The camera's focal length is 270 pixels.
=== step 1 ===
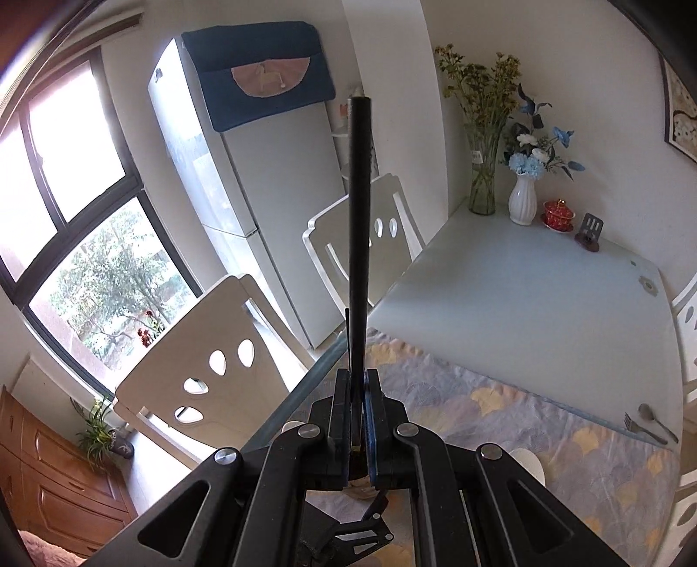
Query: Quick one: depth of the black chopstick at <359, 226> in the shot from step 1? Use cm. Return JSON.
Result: {"estimate_cm": 7.0}
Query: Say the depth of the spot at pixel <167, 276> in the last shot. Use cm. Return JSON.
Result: {"estimate_cm": 133.5}
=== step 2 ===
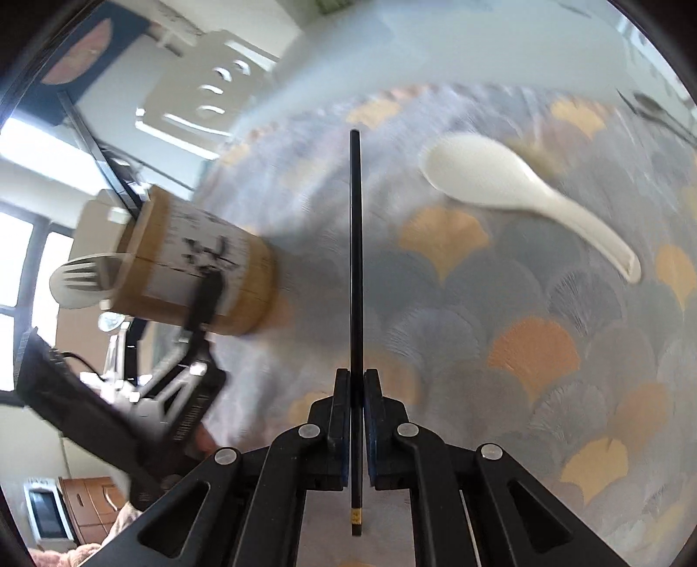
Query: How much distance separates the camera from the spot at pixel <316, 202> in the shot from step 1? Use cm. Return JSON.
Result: {"estimate_cm": 103.9}
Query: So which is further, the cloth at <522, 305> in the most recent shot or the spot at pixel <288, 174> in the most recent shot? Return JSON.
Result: {"estimate": "spot at pixel <288, 174> in the most recent shot"}
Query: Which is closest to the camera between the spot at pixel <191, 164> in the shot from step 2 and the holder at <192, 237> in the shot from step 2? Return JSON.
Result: {"estimate": "holder at <192, 237> in the shot from step 2"}
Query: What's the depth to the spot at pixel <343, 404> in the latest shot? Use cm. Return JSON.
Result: {"estimate_cm": 9.3}
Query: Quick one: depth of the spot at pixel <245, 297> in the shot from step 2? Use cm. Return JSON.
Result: {"estimate_cm": 21.3}
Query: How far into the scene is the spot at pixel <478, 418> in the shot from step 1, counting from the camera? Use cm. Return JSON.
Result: {"estimate_cm": 33.6}
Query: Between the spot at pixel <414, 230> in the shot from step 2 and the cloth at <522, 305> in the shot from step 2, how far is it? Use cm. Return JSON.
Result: {"estimate_cm": 9.3}
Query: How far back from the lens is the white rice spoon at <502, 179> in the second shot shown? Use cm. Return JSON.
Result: {"estimate_cm": 16.1}
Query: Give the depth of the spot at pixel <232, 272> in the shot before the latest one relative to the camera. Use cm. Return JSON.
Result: {"estimate_cm": 127.0}
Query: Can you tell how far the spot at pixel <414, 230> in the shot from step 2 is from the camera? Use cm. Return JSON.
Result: {"estimate_cm": 18.5}
